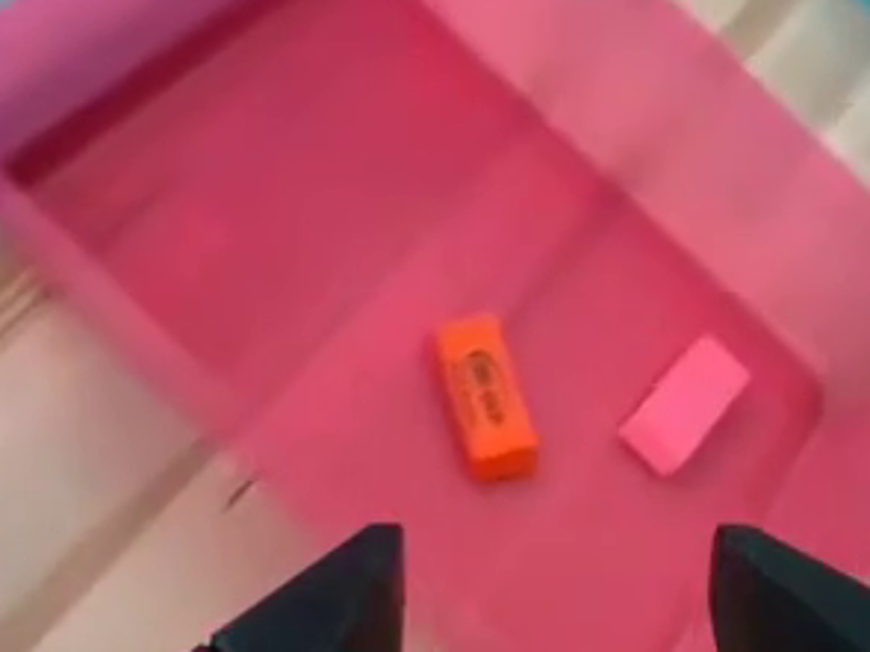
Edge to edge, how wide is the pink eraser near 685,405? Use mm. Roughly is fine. 25 mm
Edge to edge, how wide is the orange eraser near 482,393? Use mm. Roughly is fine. 23 mm
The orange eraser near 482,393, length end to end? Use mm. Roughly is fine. 51 mm
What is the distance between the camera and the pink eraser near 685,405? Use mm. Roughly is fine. 319 mm
